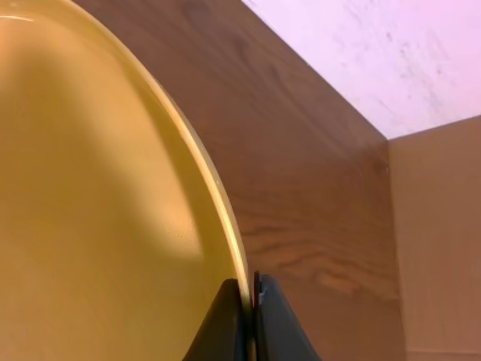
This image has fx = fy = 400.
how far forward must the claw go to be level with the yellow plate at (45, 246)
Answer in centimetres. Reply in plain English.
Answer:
The yellow plate: 3.7 centimetres.
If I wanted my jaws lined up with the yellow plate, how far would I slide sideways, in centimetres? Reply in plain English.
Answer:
Roughly 6.4 centimetres left.
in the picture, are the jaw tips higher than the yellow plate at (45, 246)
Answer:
No.
